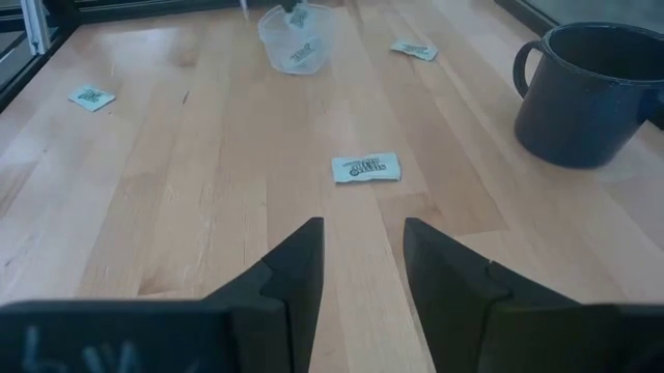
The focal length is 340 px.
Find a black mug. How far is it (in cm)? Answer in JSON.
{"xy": [593, 94], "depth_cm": 24.9}
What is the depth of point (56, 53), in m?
0.515
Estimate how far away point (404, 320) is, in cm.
21.7
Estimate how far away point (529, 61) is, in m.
0.427
